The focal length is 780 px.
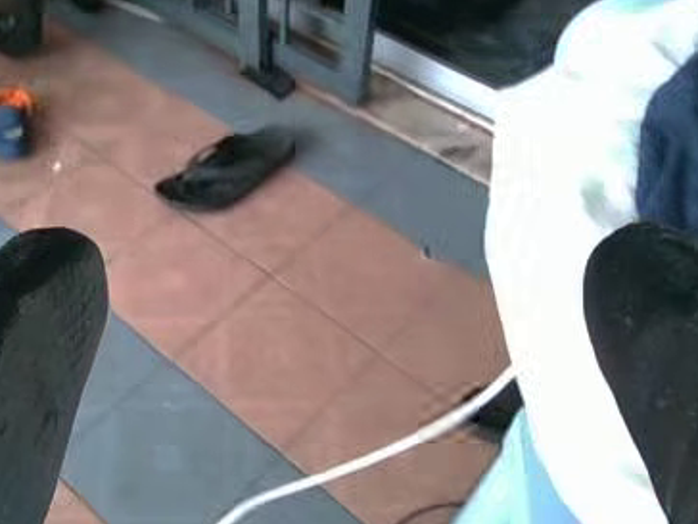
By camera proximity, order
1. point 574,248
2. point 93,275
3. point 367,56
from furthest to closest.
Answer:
point 367,56
point 574,248
point 93,275

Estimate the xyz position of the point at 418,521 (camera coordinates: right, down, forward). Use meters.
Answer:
(0.079, 0.294, 0.907)

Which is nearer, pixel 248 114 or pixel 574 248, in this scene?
pixel 574 248

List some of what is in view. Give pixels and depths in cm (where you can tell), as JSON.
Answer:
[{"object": "white cable", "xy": [294, 488]}, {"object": "white cloth", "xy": [553, 306], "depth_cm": 32.0}, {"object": "lone sandal", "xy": [229, 169], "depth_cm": 116.9}]

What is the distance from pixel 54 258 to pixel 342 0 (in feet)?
4.12

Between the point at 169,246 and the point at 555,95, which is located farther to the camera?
the point at 169,246

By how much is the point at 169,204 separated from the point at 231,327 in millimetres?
242

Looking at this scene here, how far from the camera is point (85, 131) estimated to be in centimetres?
124.3

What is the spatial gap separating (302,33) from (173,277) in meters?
0.51

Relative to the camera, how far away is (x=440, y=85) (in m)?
1.31

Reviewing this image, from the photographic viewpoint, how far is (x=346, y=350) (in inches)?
40.56

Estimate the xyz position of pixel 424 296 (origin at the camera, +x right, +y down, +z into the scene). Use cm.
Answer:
(10.4, 4.7, 109.1)

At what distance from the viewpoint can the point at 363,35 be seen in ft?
3.93

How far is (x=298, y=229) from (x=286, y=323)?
0.16m

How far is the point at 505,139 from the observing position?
368 mm

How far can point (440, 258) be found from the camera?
1.13 meters

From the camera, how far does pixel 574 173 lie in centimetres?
34.6

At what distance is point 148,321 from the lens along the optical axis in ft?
3.39
